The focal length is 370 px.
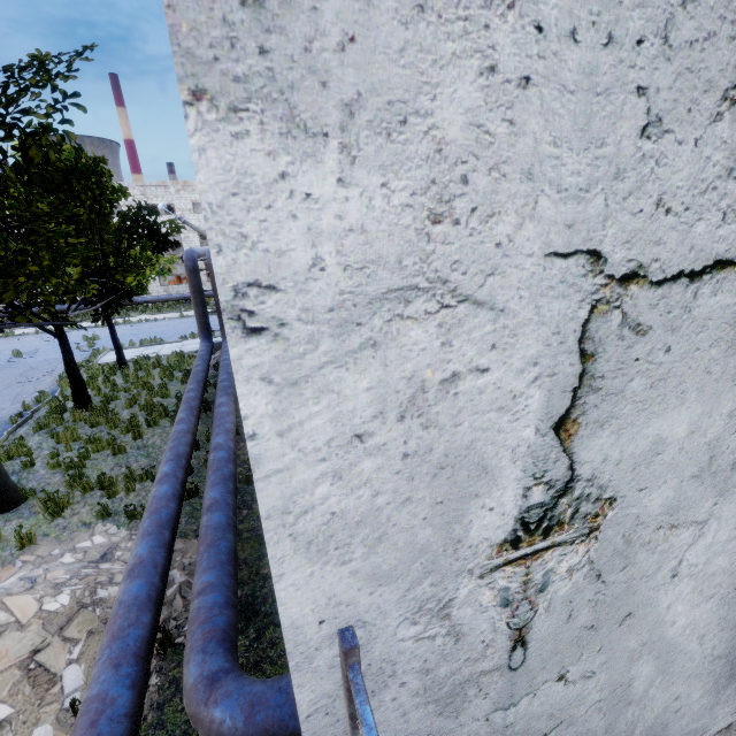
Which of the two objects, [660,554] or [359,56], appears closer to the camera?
[359,56]

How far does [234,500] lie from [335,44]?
6939mm

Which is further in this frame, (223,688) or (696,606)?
(223,688)

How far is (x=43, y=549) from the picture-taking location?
725 cm

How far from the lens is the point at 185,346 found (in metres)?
21.4

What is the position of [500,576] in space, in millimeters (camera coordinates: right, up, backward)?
(651, -1023, -1804)

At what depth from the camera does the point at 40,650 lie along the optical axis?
4.67 metres

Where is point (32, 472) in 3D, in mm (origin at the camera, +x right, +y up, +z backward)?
(-9003, -2795, -9883)

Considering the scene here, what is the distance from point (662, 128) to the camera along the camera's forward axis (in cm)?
132

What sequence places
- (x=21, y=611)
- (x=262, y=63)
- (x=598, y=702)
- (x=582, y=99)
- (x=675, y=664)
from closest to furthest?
(x=262, y=63) → (x=582, y=99) → (x=598, y=702) → (x=675, y=664) → (x=21, y=611)

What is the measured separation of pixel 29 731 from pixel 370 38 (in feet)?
23.2

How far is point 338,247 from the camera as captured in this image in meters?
1.07

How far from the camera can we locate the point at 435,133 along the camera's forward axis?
107 cm

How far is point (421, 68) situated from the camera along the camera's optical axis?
1.00 m

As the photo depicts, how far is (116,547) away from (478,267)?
28.9ft

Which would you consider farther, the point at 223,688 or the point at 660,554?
the point at 223,688

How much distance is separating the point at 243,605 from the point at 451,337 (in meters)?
6.47

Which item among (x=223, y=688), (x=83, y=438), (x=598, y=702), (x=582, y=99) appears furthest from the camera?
(x=83, y=438)

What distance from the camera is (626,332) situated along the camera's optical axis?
5.16 ft

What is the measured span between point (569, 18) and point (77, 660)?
747cm

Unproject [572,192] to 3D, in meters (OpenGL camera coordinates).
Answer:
(0.71, 0.61, -1.28)

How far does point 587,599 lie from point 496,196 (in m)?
2.29

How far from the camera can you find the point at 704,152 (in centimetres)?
141
